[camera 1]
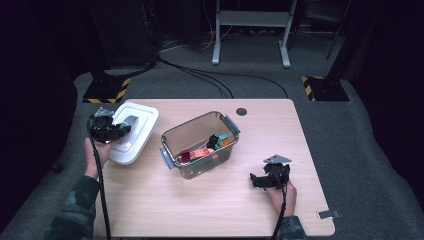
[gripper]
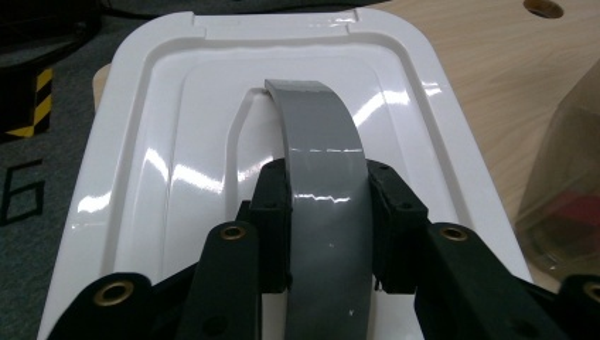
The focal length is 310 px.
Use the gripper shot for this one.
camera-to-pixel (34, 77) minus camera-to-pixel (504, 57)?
~838 mm
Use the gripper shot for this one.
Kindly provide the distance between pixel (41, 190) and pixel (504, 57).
~1184 mm
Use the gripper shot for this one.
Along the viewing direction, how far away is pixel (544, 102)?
~318 mm
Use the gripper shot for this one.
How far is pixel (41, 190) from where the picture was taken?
~923 mm
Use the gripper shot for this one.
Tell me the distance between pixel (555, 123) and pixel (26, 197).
~1232 mm
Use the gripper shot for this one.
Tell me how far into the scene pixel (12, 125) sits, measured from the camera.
~1056 mm
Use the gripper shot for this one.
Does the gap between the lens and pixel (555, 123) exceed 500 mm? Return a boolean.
false
